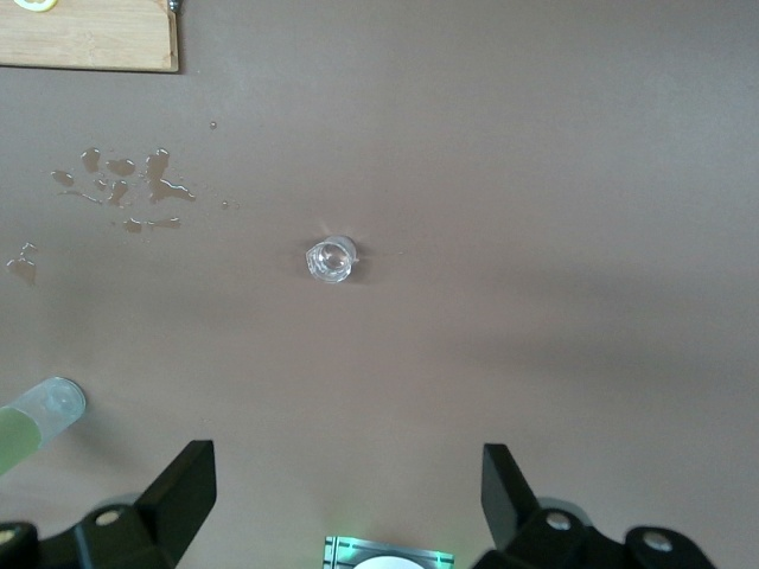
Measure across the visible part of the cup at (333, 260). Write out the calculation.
Physical size ~ 5.7 cm
Edge pixels: (322, 240), (344, 280)
Size in the image = sqrt((344 - 322)**2 + (280 - 240)**2) = 46 px
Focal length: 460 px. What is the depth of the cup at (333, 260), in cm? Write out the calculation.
Distance from the camera = focal length * physical size / size in the image = 460 * 5.7 / 46 = 57.0 cm
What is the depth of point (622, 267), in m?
0.545
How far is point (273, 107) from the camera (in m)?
0.526
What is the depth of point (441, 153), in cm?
52.6
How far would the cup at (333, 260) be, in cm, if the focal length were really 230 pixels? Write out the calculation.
Distance from the camera = focal length * physical size / size in the image = 230 * 5.7 / 46 = 28.5 cm
